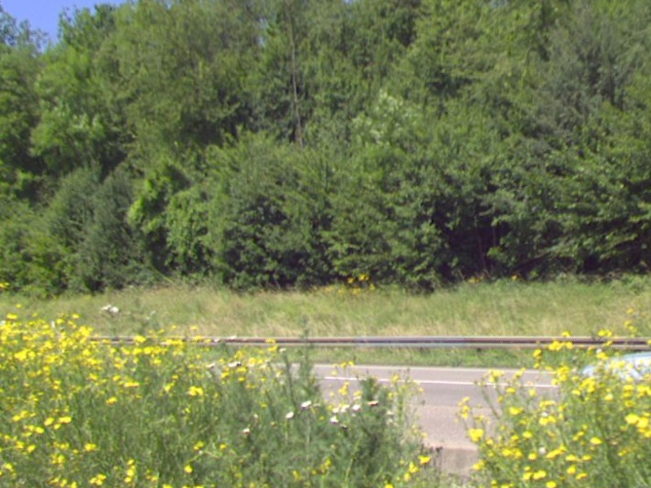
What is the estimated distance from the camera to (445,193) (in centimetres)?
3414

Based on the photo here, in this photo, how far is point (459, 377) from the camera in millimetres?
22733

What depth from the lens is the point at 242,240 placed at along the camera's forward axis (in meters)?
42.1

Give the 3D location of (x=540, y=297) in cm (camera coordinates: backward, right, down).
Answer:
(-3079, 689, 166)

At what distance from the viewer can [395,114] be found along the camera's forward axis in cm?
3734

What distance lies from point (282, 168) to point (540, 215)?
41.9 ft

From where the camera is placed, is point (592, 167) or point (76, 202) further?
point (76, 202)

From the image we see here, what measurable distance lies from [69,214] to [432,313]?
27.7m

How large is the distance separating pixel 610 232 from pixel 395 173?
846 cm

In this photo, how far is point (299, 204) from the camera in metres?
40.5

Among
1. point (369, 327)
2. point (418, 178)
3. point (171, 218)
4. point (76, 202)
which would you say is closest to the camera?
point (369, 327)

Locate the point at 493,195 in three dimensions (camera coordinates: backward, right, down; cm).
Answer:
(-3385, 590, -164)

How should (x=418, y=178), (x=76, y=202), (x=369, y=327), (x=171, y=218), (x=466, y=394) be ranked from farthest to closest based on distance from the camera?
(x=76, y=202) > (x=171, y=218) > (x=418, y=178) > (x=369, y=327) > (x=466, y=394)

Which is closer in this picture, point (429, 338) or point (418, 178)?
point (429, 338)

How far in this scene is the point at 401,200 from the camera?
35918 mm

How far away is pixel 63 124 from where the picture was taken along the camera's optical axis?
56873 mm

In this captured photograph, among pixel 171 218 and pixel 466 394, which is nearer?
pixel 466 394

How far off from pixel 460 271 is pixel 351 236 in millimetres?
5374

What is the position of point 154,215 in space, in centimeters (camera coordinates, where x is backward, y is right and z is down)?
(-4714, -814, -127)

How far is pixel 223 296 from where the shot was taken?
1598 inches

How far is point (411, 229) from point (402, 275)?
165 cm

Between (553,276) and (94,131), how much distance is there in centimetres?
3226

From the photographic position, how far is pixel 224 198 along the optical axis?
44097mm
